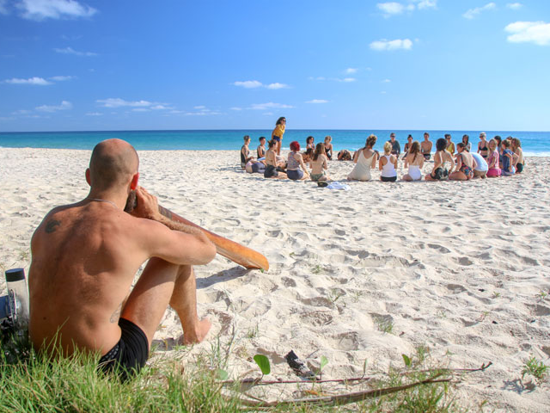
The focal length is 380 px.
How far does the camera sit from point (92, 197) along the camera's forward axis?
1.84m

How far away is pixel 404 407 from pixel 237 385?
0.74 meters

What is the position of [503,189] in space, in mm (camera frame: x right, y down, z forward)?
(5082, -372, 8318)

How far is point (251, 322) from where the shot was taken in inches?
105

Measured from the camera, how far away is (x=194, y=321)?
2362 mm

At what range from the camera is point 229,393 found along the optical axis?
184 centimetres

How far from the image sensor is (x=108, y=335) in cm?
175

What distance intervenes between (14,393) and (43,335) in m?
0.28

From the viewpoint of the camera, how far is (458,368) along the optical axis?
2.04 metres

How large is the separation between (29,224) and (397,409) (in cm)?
472

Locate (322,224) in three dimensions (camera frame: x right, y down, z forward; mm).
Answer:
(659, 243, 5198)

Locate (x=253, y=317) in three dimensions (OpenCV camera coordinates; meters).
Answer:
(-0.15, 0.80, 2.72)

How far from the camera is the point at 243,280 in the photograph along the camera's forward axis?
3393 millimetres

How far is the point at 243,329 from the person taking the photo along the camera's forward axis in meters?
2.55

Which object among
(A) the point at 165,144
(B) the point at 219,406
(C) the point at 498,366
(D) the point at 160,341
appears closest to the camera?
(B) the point at 219,406

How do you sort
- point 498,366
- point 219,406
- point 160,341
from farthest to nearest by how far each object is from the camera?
point 160,341 > point 498,366 > point 219,406

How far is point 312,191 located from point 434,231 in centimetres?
354

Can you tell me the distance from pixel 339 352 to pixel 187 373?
910mm

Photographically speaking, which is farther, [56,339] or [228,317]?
[228,317]

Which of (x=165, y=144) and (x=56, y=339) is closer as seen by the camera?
(x=56, y=339)

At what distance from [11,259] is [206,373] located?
2.93 m

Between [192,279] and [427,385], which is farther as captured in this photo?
[192,279]

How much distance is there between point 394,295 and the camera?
304 centimetres
